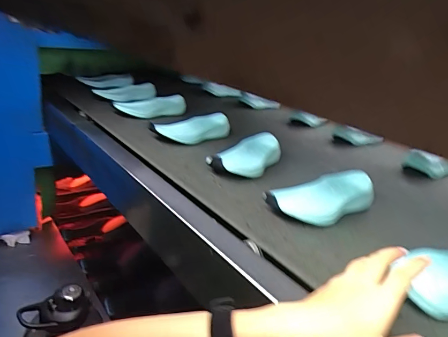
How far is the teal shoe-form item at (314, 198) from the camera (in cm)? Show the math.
Edge pixels: (279, 209), (372, 183)
True size ≈ 15.2 cm
Size in pixels = √((372 - 279)² + (209 - 183)²) = 97 px
Focal length ≈ 370 px
Distance = focal length × true size / size in pixels = 370 × 15.2 / 97 = 58.0 cm
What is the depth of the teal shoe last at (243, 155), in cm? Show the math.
Edge pixels: (216, 171), (278, 141)
True size ≈ 13.4 cm
Size in pixels = √((278 - 216)² + (171 - 141)²) = 69 px
Distance = focal length × true size / size in pixels = 370 × 13.4 / 69 = 71.9 cm
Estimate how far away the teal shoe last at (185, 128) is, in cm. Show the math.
Edge pixels: (155, 132), (228, 119)
True size ≈ 17.1 cm
Size in pixels = √((228 - 155)² + (132 - 119)²) = 74 px
Distance = focal length × true size / size in pixels = 370 × 17.1 / 74 = 85.5 cm
